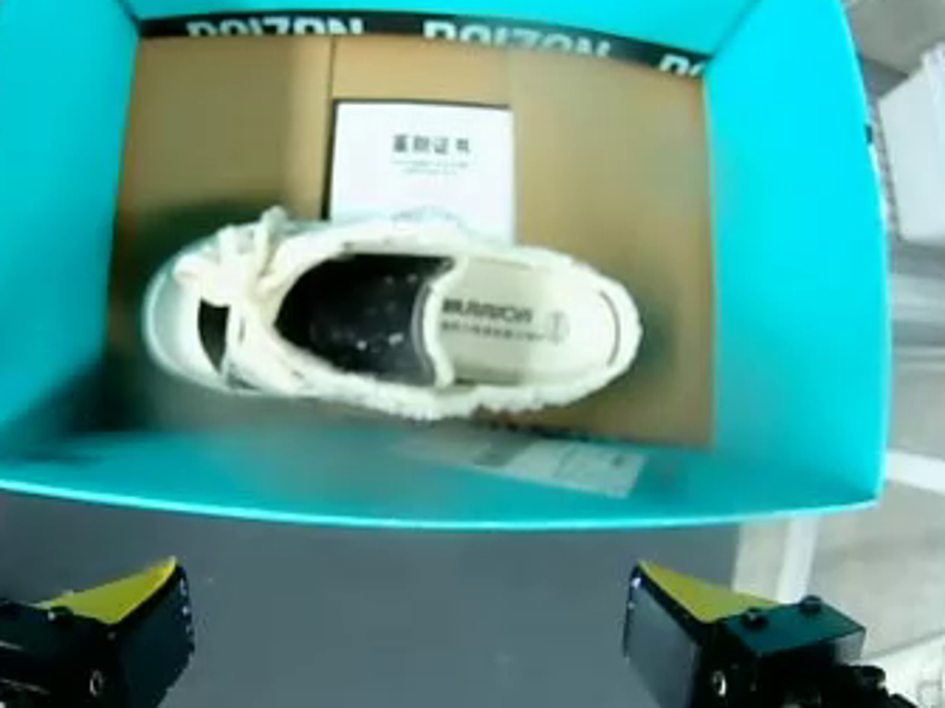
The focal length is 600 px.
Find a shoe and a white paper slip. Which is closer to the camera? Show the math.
Shoe: pixel (407, 317), depth ≈ 25.7 cm
White paper slip: pixel (401, 156), depth ≈ 34.6 cm
Compare the depths: 25.7 < 34.6
Closer: shoe
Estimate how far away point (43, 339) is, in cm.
26.8
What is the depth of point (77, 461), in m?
0.236
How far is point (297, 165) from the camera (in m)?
0.346
